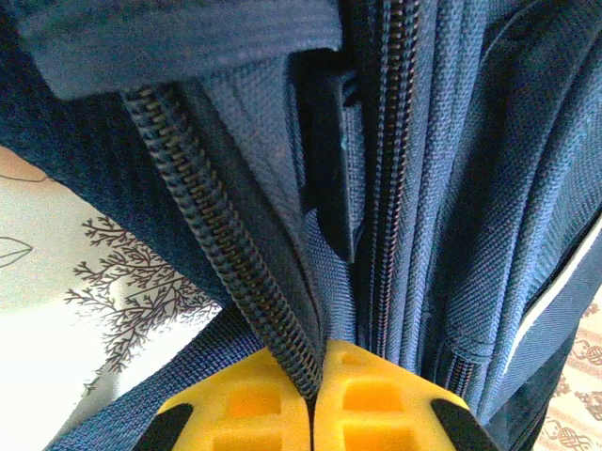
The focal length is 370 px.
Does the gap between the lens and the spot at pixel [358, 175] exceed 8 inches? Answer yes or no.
No.
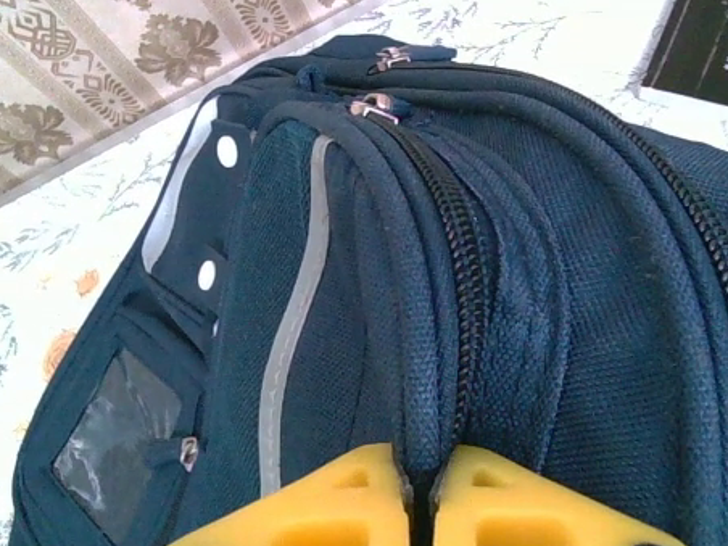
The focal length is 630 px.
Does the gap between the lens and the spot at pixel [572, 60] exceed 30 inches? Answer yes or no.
No.
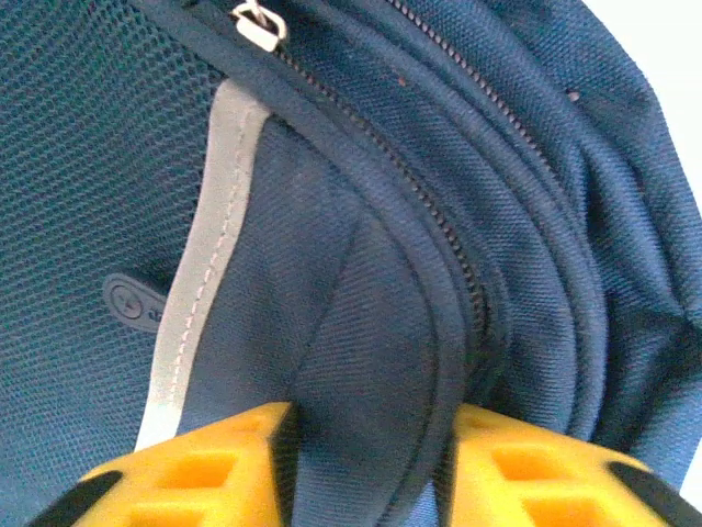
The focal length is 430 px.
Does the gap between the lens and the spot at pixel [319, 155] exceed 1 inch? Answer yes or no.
Yes.
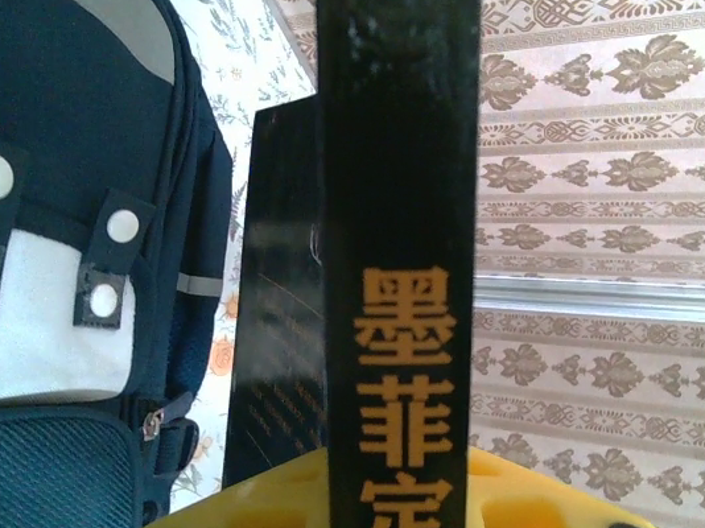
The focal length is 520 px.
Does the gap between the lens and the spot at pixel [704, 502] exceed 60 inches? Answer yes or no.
No.
